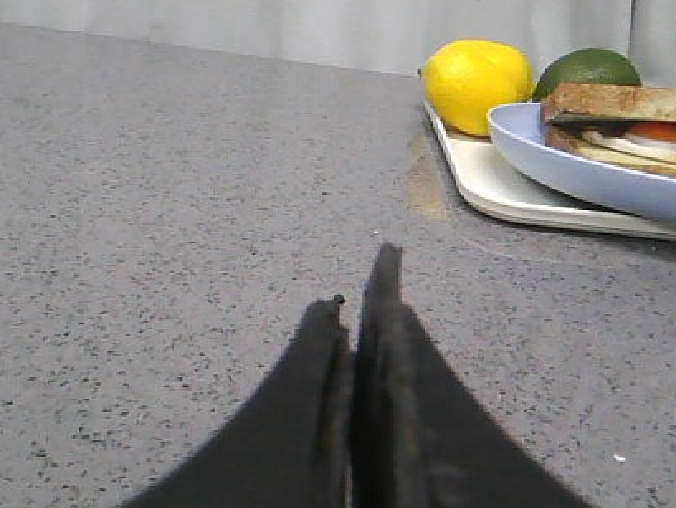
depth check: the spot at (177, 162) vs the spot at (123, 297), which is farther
the spot at (177, 162)
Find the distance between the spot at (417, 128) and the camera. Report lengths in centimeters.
around 60.8 centimetres
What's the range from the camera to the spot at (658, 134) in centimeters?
around 48.1 centimetres
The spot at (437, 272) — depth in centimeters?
around 38.4 centimetres
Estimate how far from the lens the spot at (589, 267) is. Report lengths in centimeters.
around 40.8 centimetres
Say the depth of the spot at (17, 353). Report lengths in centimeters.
around 28.8 centimetres
